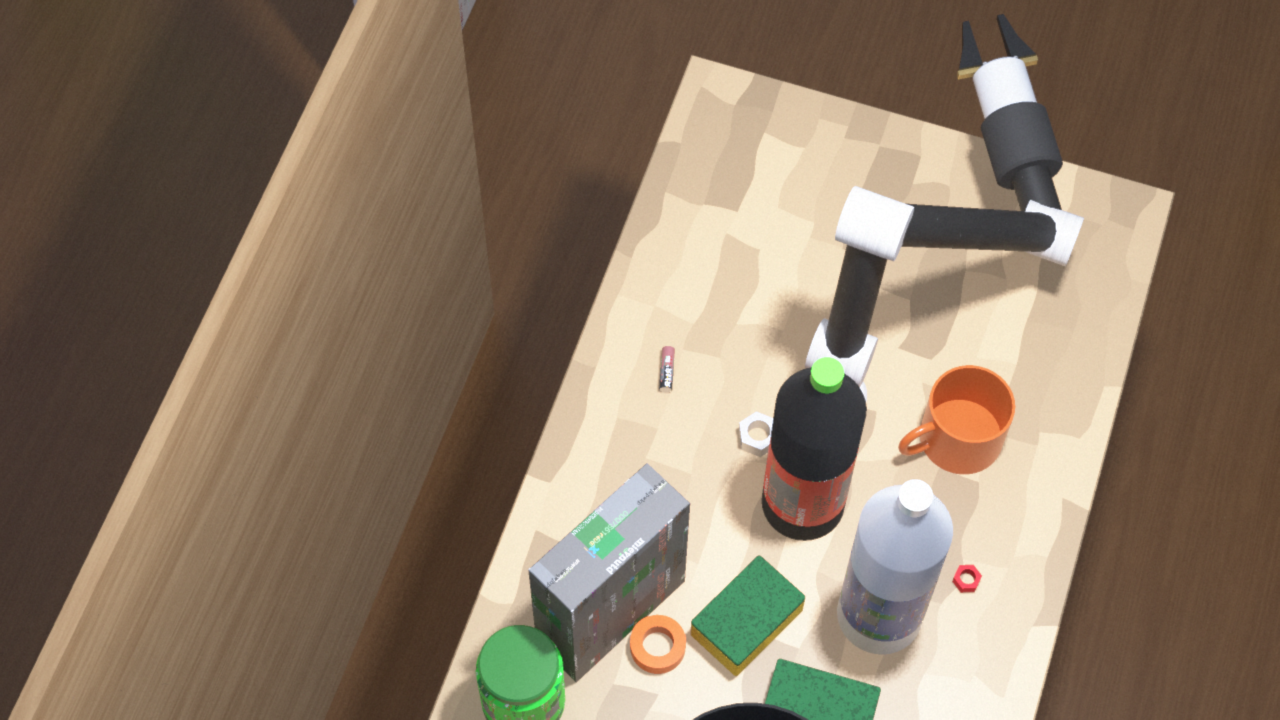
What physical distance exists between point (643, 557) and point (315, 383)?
613 millimetres

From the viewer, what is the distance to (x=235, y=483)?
2.34 meters

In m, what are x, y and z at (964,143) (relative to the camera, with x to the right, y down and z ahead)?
(0.372, -0.248, 2.490)

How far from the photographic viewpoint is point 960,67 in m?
2.37

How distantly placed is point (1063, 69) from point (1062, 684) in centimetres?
105.3

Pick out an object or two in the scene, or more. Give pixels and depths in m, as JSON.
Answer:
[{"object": "mug", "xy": [964, 420], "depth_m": 2.328}, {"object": "nut", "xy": [969, 571], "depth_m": 2.247}]

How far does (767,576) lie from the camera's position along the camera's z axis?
2.21 metres

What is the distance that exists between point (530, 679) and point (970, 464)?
534 millimetres

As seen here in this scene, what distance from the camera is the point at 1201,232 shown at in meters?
3.42

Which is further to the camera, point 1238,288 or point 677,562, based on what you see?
point 1238,288

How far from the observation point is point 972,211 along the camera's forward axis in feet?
7.10

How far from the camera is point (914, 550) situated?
6.533ft

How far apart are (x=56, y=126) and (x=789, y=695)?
73.37 inches

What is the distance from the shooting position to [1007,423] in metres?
2.24

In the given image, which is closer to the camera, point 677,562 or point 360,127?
point 677,562

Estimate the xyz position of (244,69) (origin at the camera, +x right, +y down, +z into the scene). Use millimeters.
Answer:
(-646, -475, 3550)

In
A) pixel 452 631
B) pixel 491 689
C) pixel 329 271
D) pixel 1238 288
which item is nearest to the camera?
pixel 491 689

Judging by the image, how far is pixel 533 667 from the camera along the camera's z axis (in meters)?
2.08
